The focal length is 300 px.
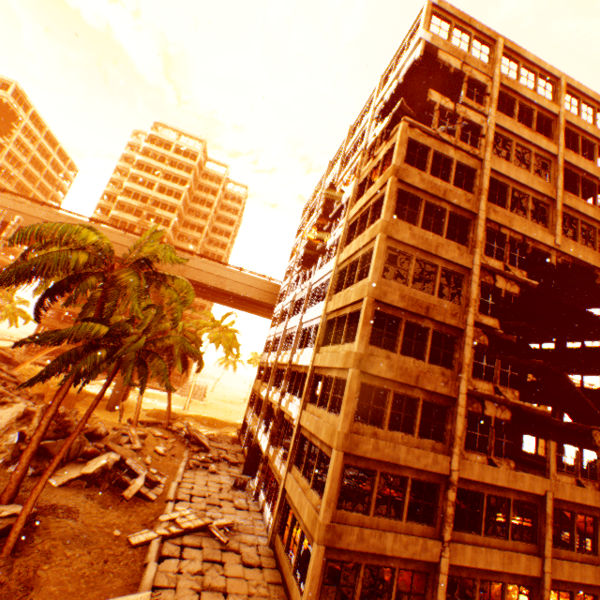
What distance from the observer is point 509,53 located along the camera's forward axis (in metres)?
18.3

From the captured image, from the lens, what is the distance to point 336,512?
34.9 feet

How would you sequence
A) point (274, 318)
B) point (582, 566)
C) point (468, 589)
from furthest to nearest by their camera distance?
point (274, 318) → point (468, 589) → point (582, 566)

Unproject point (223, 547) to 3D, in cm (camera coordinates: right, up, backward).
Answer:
(-336, -1088, -1321)

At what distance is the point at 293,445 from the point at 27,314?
45.8 m

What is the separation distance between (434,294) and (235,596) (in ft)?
45.3

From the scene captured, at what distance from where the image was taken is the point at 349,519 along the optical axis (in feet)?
35.1

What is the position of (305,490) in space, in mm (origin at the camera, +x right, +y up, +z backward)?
(217, -8039, -12641)

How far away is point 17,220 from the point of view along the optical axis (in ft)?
91.1

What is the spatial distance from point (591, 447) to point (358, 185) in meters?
27.7

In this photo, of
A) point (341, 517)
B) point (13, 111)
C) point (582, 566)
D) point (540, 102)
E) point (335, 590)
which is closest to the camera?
point (341, 517)

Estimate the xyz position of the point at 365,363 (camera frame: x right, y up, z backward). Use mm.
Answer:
(2576, -2502, -11859)

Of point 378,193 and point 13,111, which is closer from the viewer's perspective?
point 378,193

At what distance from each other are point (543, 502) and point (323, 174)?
31.3 meters

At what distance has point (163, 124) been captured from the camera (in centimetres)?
5866

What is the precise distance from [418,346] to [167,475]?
1840 centimetres

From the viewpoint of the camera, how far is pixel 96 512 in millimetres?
13188

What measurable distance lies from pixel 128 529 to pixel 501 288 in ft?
66.1

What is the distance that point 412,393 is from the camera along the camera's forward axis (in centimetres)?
1232

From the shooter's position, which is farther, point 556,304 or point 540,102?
point 556,304

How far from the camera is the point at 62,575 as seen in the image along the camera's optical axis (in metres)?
9.55

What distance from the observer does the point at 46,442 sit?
15219mm

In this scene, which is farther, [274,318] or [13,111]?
[13,111]
